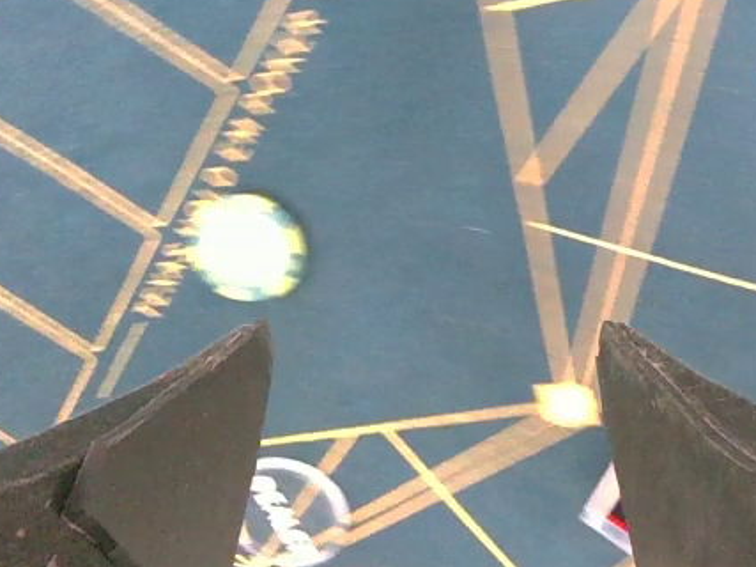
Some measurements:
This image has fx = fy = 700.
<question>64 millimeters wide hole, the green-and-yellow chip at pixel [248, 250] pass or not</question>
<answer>Yep.</answer>
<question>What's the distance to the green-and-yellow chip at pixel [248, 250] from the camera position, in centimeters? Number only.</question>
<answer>25.3</answer>
